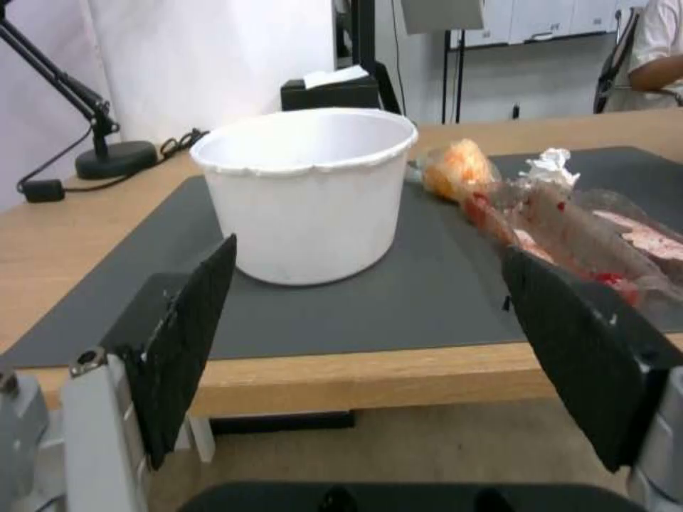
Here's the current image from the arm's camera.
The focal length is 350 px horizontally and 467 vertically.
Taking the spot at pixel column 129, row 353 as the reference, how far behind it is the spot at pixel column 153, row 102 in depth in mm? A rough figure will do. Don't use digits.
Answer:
Seven hundred ninety millimetres
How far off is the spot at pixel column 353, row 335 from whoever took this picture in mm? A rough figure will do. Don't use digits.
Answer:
Two hundred eighty-three millimetres
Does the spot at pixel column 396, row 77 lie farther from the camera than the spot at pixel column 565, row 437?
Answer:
Yes
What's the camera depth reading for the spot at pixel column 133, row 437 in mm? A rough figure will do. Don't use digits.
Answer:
Seventy-six millimetres
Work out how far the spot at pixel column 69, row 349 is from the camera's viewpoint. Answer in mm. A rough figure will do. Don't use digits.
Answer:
Two hundred eighty-five millimetres
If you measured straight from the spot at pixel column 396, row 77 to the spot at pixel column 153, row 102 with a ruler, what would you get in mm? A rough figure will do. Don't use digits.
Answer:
Two thousand two hundred fifty millimetres
